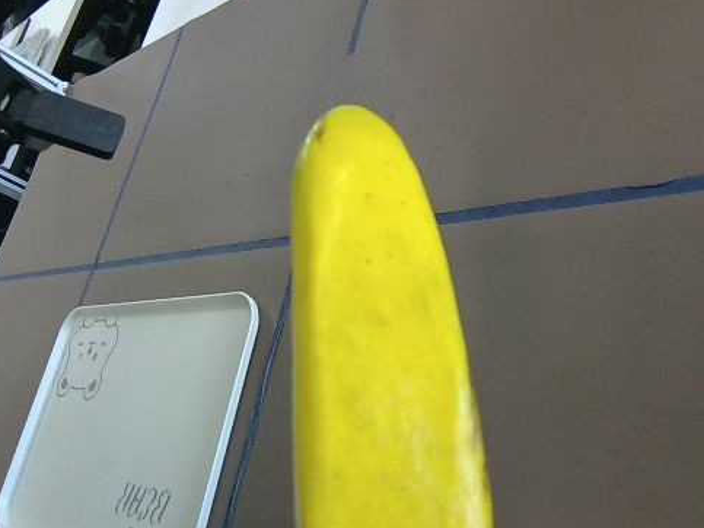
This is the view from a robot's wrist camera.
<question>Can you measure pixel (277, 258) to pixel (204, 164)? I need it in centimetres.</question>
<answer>23.2</answer>
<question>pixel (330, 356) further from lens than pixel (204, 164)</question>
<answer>no</answer>
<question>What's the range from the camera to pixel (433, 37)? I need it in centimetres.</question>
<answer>60.5</answer>
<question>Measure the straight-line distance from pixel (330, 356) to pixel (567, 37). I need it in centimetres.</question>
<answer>45.4</answer>
